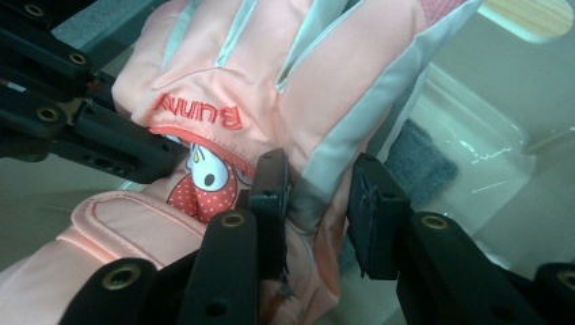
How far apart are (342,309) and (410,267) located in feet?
0.365

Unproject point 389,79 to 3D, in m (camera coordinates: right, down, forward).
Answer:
(0.026, -0.021, 0.074)

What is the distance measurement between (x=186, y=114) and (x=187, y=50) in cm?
1.9

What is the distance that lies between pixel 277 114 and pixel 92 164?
0.071m

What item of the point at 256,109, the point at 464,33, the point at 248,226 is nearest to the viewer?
the point at 248,226

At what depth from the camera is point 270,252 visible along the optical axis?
0.073 m

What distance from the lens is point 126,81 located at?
0.302 ft

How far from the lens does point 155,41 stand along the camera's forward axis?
3.73 inches

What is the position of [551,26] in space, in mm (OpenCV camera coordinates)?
(117, -60, 130)

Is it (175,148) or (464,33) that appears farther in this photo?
(464,33)

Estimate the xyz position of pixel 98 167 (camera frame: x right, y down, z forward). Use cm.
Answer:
(-7.0, 0.2, 10.8)

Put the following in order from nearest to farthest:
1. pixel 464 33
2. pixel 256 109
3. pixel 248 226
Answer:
pixel 248 226 < pixel 256 109 < pixel 464 33

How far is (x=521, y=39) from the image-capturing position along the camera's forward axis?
143 millimetres

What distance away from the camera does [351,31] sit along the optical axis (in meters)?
0.078

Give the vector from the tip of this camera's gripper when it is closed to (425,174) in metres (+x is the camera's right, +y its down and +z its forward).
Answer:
(0.066, 0.000, 0.047)

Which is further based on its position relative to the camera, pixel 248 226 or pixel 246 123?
pixel 246 123

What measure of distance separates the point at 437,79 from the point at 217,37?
0.159 m

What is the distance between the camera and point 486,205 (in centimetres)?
16.7

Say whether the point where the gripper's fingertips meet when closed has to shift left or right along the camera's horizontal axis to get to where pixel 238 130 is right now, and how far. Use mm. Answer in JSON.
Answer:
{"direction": "left", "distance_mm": 23}

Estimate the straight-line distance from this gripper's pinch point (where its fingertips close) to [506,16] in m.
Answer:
0.128

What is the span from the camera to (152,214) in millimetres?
81

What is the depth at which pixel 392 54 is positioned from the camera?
0.074m

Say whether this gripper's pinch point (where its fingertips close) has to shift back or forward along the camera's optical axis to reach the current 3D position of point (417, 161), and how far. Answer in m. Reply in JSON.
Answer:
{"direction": "forward", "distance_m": 0.046}

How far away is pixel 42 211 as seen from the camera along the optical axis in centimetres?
16.4

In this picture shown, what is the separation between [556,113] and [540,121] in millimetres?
10
